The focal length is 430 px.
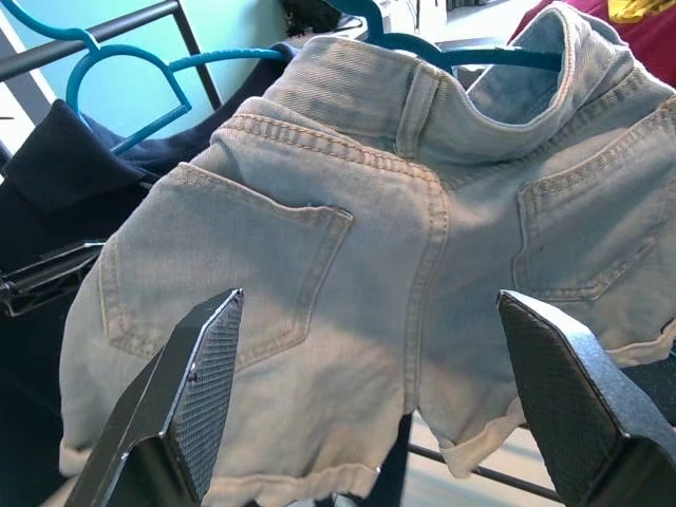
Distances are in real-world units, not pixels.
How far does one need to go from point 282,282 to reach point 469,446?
0.542ft

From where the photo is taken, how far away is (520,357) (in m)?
0.099

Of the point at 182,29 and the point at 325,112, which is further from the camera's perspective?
the point at 182,29

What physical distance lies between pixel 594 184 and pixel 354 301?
0.139 meters

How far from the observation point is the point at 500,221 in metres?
0.220

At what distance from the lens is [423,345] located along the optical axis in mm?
252

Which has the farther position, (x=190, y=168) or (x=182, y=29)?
(x=182, y=29)

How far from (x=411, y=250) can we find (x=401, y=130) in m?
0.058

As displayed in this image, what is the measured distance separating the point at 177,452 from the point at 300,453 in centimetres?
18.5

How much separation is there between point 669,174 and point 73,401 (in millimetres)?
328

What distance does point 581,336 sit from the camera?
8.4 cm

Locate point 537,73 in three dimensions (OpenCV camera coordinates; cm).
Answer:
(10.6, -9.0, 22.5)

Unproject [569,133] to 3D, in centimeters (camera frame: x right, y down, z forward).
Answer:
(12.4, -5.8, 22.6)

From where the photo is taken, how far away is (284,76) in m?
0.204

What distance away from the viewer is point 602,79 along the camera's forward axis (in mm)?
213

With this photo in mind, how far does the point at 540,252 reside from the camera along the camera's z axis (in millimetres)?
238

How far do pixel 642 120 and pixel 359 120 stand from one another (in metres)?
0.153

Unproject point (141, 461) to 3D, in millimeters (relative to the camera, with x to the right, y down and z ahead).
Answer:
(-30, 33, 65)

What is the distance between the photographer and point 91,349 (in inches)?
8.03

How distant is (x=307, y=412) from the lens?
23.0 cm
